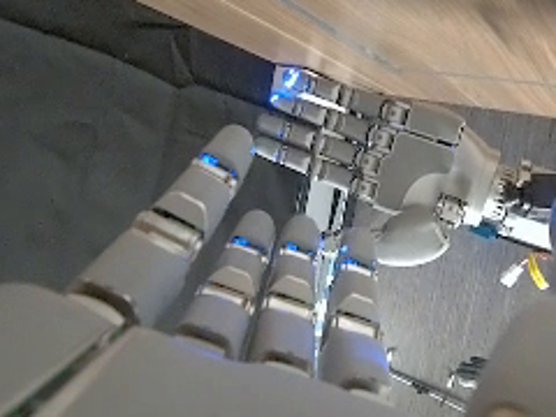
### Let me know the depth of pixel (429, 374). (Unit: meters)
I'd say 1.744 m.

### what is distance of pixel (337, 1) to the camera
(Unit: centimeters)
It's about 49.2 cm away.

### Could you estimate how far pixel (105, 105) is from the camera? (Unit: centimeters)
The depth is 80.3 cm.

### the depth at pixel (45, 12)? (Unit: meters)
Roughly 0.727 m.

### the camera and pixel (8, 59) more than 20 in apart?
Yep

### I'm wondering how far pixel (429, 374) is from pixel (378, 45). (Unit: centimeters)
About 142.1 cm.

